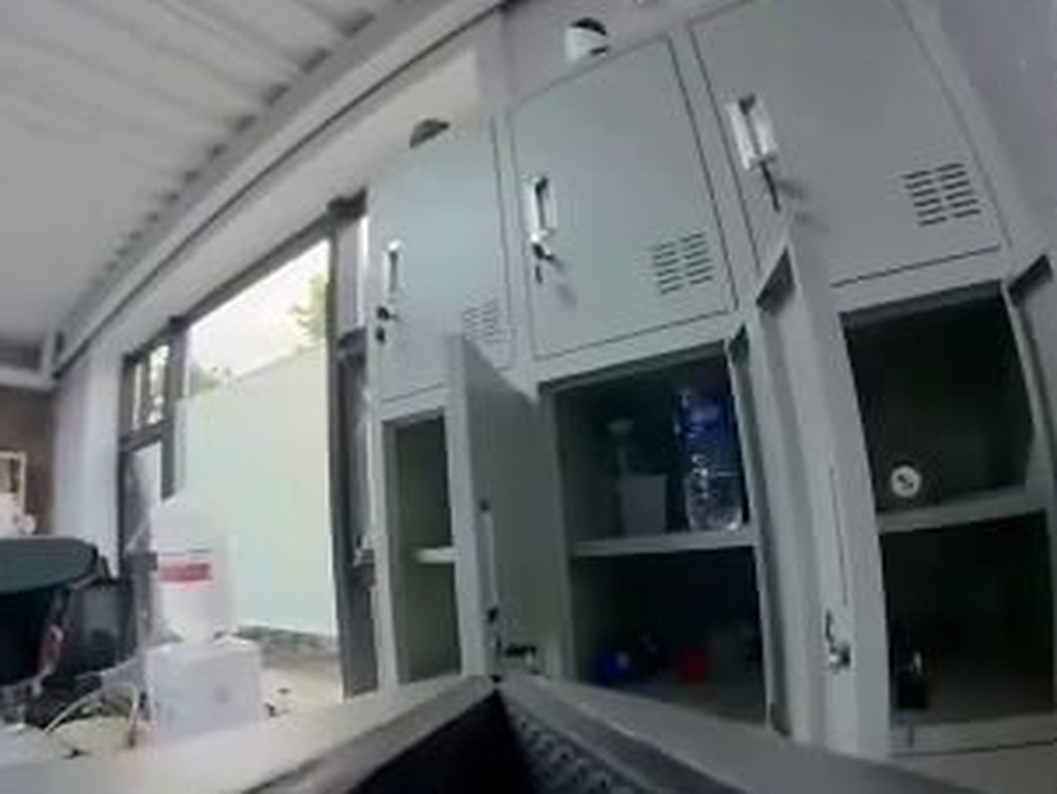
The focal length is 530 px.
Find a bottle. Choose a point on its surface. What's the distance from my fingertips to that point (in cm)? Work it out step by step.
Where the fingertips would meet: pixel (465, 668), depth ≈ 10.7 cm
Bottle: pixel (708, 424), depth ≈ 62.7 cm
Ahead = object depth - fingertip depth = 62.7 - 10.7 = 52.0 cm
Right of the fingertips ≈ 26.6 cm
Down from the fingertips ≈ -4.6 cm
Distance = √(ahead² + right² + down²) = √(52.0² + 26.6² + (-4.6)²) = 58.6 cm
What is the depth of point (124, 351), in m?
3.607
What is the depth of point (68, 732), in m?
1.589
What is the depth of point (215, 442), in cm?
275.4
